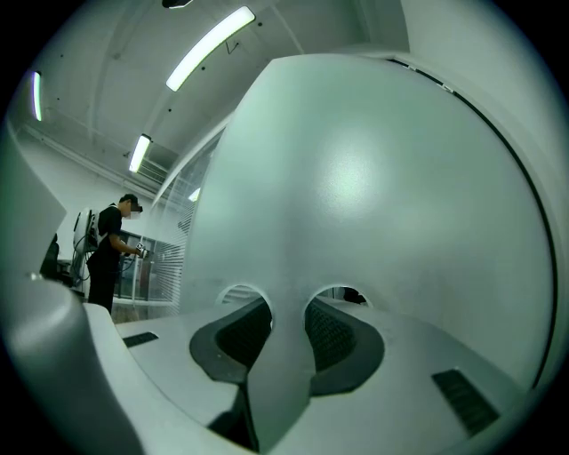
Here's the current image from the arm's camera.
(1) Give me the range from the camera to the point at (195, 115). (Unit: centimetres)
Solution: 176.5 cm
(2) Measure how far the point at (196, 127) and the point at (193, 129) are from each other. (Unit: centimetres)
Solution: 10.0 cm
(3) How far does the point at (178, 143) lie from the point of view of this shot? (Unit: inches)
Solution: 87.9 in
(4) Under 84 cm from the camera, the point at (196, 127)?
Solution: no
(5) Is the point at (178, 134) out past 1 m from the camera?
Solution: yes
